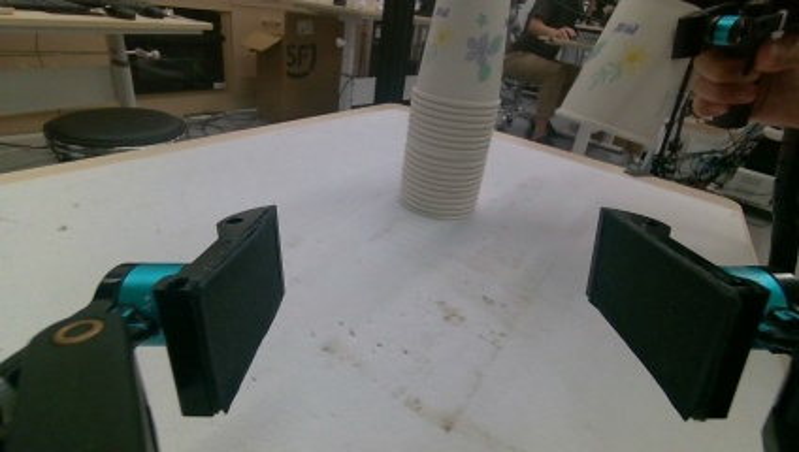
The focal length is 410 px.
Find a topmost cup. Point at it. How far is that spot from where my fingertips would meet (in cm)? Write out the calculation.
Where the fingertips would meet: pixel (434, 253), depth: about 11.4 cm
Topmost cup: pixel (464, 48), depth: about 29.6 cm
Forward = object depth - fingertip depth = 29.6 - 11.4 = 18.2 cm
Right of the fingertips: about 3.7 cm
Down from the fingertips: about -13.7 cm
Straight-line distance = sqrt(forward^2 + right^2 + down^2) = sqrt(18.2^2 + 3.7^2 + (-13.7)^2) = 23.1 cm
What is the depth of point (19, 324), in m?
0.195
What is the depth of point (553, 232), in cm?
36.3
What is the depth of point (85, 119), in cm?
106.8
